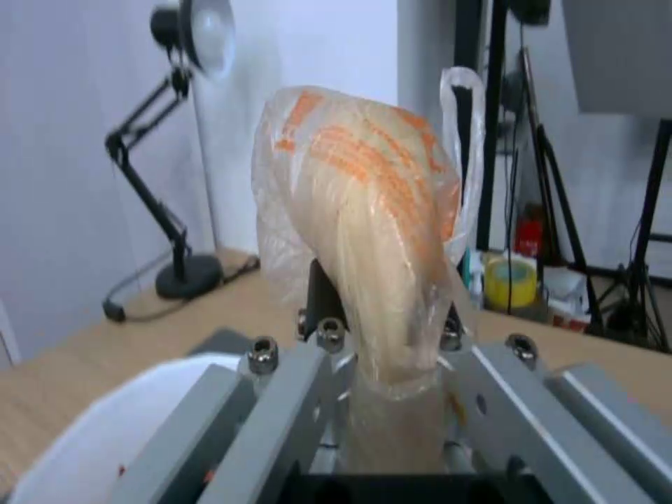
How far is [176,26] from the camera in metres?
0.568
